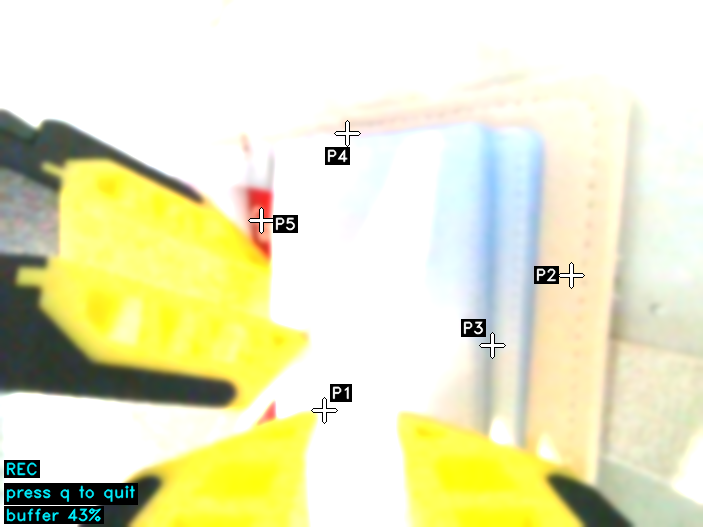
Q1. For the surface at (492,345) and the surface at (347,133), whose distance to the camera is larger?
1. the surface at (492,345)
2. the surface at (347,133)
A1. 2.

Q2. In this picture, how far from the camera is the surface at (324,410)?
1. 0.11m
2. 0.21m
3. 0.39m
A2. 1.

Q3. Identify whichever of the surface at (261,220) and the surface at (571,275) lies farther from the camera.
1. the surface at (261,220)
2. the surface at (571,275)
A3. 1.

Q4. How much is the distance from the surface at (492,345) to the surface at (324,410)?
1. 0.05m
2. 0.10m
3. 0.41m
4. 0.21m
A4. 1.

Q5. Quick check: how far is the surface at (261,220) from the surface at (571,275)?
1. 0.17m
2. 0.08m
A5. 2.

